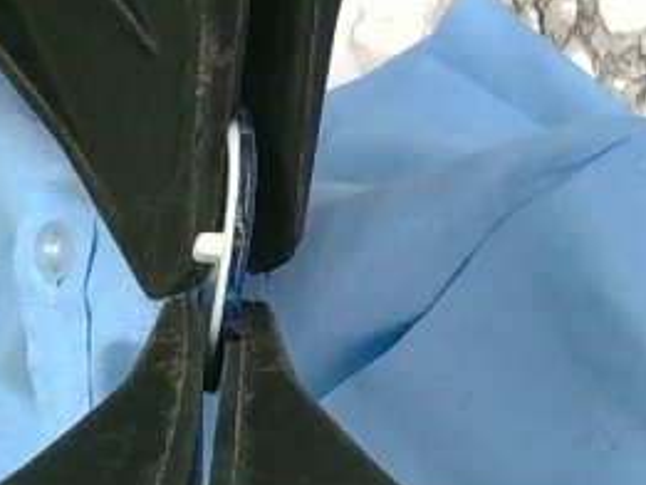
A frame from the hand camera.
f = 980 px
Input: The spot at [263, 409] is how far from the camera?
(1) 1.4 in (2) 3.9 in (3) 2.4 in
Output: (2)
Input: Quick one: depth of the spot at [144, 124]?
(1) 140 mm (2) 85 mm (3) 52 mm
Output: (1)
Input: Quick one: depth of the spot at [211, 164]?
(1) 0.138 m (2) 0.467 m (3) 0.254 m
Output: (1)
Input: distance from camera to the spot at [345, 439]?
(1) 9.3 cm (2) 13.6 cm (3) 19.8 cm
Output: (1)
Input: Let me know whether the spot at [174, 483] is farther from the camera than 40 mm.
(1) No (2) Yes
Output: (2)
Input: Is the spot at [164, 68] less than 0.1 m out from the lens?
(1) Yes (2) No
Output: (2)
